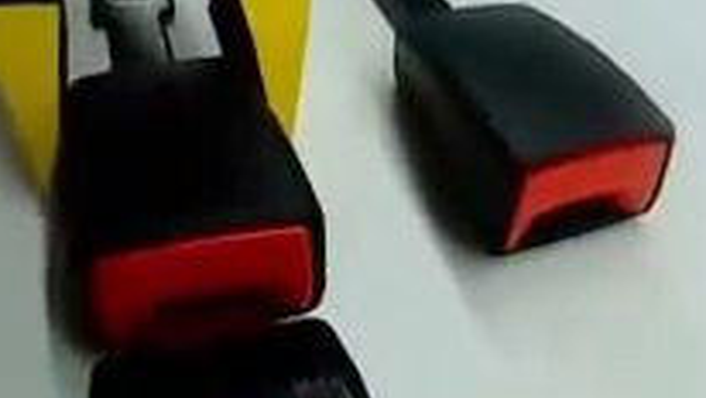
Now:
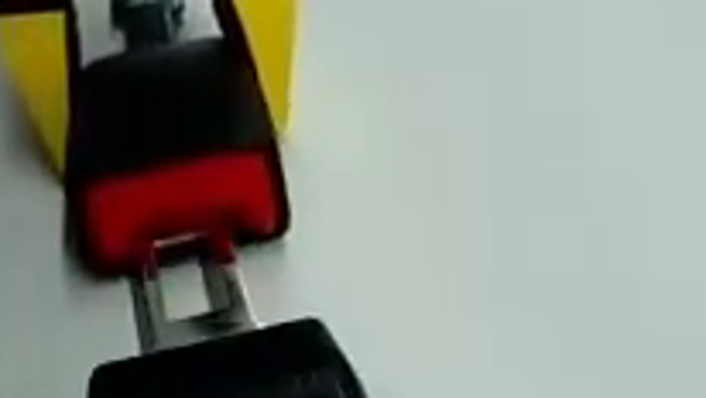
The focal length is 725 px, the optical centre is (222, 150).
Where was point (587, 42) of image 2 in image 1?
out of view
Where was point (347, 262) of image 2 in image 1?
[701, 237]
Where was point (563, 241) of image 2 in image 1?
out of view
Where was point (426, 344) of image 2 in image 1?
out of view
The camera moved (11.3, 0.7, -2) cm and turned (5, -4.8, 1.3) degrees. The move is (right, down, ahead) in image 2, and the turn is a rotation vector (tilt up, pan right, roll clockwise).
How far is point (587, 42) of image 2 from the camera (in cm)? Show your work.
Same point in image 1: out of view, so can't triangulate
Estimated depth ≈ 22.9 cm
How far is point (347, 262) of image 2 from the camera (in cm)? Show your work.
Same point in image 1: (701, 237)
Lens distortion: too large to triangulate
Estimated depth ≈ 16.9 cm
